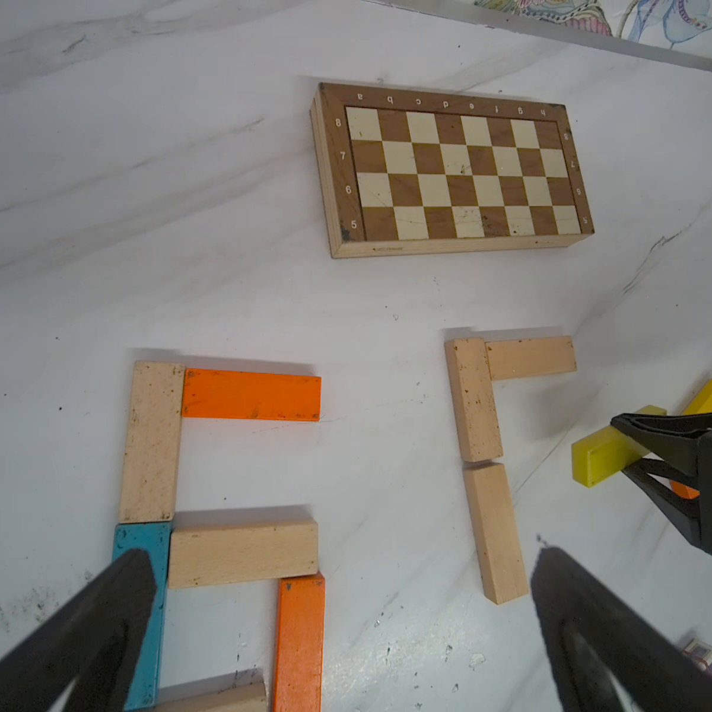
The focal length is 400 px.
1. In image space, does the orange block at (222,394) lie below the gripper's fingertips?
No.
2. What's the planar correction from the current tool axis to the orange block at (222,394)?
Left: 3.1 inches, then down: 2.1 inches.
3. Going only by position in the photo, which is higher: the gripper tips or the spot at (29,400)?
The spot at (29,400).
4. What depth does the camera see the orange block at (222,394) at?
10.2 inches.
